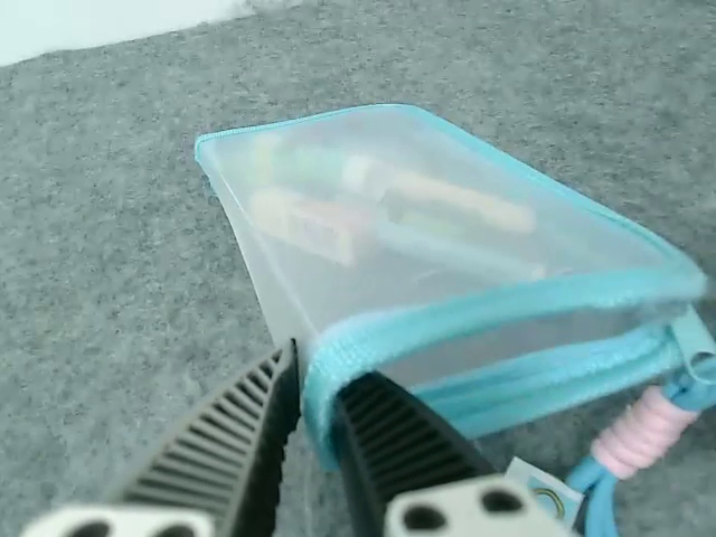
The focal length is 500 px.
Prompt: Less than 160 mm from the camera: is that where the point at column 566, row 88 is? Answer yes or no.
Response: no

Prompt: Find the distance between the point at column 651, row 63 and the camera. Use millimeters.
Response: about 308 mm

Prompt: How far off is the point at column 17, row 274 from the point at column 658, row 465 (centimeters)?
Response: about 28.5 cm

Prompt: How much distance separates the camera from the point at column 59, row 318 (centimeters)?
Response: about 22.7 cm

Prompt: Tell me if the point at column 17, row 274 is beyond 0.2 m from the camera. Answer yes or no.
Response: yes

